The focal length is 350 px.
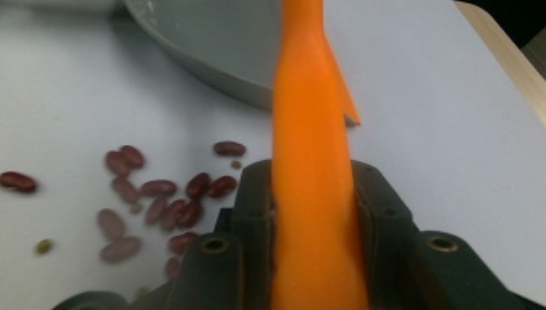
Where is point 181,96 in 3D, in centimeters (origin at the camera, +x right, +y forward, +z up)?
(-5.4, 21.1, 3.5)

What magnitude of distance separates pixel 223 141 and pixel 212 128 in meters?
0.01

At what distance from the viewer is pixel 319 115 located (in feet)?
0.28

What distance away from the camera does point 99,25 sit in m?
0.23

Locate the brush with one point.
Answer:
(315, 218)

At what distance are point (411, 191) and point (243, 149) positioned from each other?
10.5 centimetres

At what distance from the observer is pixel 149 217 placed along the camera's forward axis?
0.16m

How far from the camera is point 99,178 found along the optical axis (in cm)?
16.6

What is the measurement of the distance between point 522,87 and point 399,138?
0.22 metres

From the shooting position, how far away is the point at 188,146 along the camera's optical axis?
190 mm

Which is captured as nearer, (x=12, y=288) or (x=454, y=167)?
(x=12, y=288)

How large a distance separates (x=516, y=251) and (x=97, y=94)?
0.26 metres

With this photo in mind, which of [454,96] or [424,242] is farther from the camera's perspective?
[454,96]

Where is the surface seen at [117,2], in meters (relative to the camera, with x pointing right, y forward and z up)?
(-0.108, 0.247, 0.105)

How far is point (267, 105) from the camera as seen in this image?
0.21 meters

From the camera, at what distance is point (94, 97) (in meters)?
0.19

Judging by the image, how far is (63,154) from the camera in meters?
0.17

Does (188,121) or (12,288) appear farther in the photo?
(188,121)
